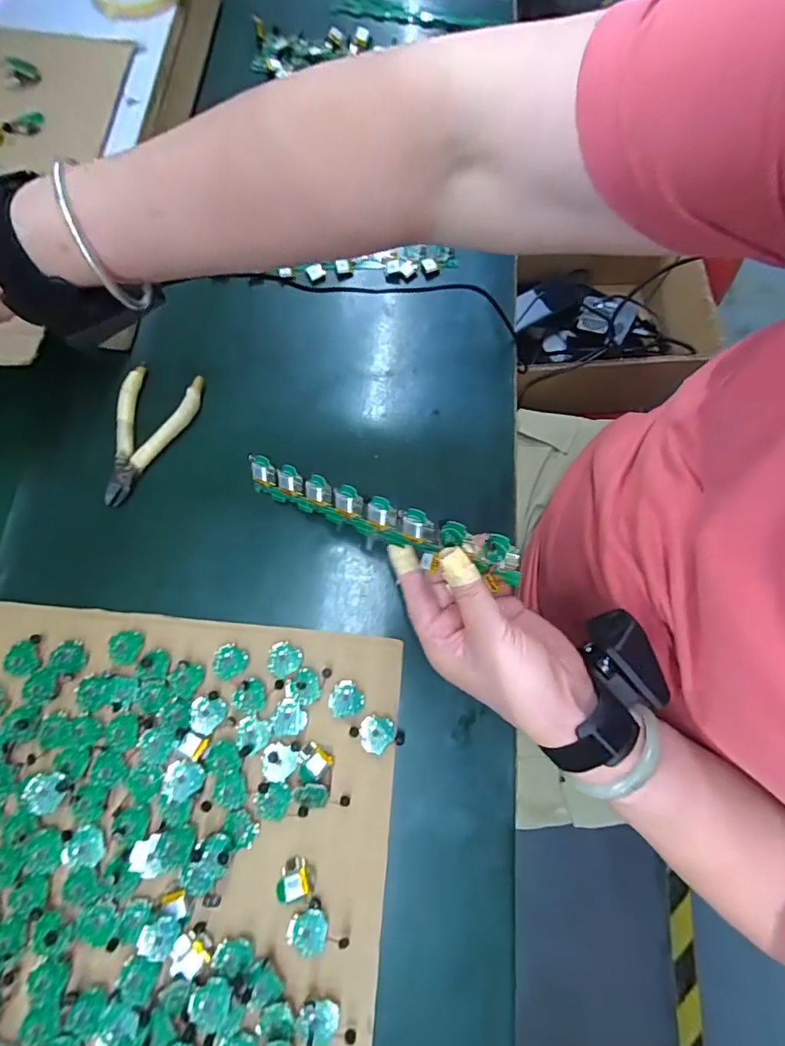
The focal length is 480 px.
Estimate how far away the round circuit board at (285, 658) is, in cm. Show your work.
Edge pixels: (283, 641), (283, 679)
Real span ≈ 2.8 cm
Apparent span = 679 - 641 = 38 px
Distance = focal length × real span / apparent span = 480 × 2.8 / 38 = 35.4 cm
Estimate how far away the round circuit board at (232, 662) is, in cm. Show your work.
Edge pixels: (230, 643), (230, 680)
Real span ≈ 2.7 cm
Apparent span = 680 - 643 = 37 px
Distance = focal length × real span / apparent span = 480 × 2.7 / 37 = 35.0 cm
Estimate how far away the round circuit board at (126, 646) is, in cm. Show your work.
Edge pixels: (108, 645), (143, 645)
Real span ≈ 2.6 cm
Apparent span = 143 - 108 = 35 px
Distance = focal length × real span / apparent span = 480 × 2.6 / 35 = 35.7 cm
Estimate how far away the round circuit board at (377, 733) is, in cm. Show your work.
Edge pixels: (377, 714), (377, 756)
Real span ≈ 2.9 cm
Apparent span = 756 - 714 = 42 px
Distance = focal length × real span / apparent span = 480 × 2.9 / 42 = 33.1 cm
